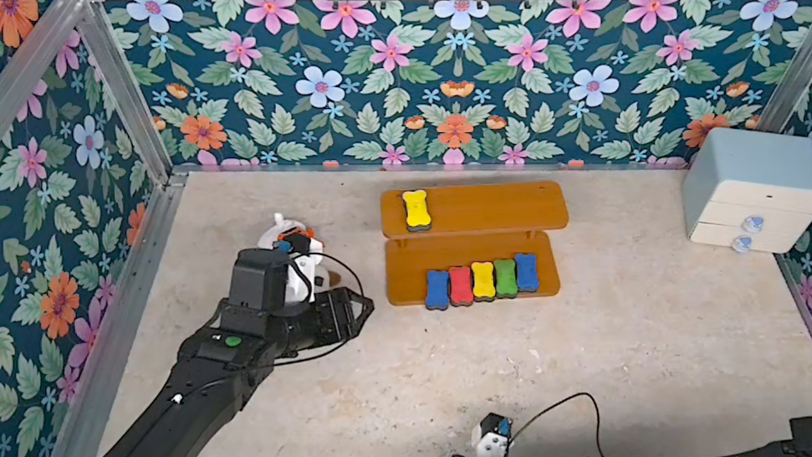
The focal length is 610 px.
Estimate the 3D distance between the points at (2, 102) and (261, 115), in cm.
46.3
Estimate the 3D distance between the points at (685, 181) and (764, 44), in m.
0.27
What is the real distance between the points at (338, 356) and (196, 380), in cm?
42.9
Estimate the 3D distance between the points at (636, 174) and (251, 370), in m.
0.91
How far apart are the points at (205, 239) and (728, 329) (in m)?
0.92
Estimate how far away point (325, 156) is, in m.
1.25
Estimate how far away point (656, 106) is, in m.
1.16
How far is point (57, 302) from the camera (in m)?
0.95
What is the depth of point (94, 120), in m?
1.05
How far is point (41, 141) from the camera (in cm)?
90.9
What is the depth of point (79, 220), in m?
1.01
